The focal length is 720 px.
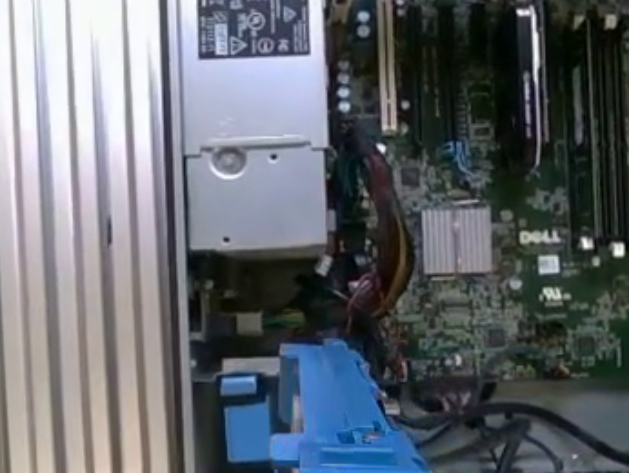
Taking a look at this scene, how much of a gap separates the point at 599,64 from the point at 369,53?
14.8cm

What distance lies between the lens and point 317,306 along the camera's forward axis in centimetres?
42.3

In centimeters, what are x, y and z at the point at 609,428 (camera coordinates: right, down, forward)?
(19.7, 12.8, 47.8)

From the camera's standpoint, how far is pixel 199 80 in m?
0.334

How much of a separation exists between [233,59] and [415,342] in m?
0.229

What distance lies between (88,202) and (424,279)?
238mm

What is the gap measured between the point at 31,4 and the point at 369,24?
237 millimetres

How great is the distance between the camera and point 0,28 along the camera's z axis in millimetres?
510

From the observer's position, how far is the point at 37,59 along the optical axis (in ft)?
1.674

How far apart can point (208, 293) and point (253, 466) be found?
0.098 meters

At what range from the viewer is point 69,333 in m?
0.494

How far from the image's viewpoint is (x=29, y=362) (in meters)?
0.496

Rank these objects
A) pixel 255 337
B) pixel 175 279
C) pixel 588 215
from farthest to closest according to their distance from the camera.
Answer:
pixel 588 215 → pixel 255 337 → pixel 175 279

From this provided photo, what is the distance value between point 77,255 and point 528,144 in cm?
30.6

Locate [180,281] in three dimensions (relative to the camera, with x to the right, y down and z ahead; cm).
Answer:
(-6.1, 2.0, 32.3)

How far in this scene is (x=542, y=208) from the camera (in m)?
0.479

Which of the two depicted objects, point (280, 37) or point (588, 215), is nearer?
point (280, 37)

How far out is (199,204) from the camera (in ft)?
1.086

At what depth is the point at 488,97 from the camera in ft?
1.592

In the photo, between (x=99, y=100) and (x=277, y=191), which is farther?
(x=99, y=100)

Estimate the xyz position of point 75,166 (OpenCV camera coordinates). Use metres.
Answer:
(-0.168, -0.049, 0.506)

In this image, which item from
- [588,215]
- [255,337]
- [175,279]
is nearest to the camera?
[175,279]

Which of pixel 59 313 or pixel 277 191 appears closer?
pixel 277 191
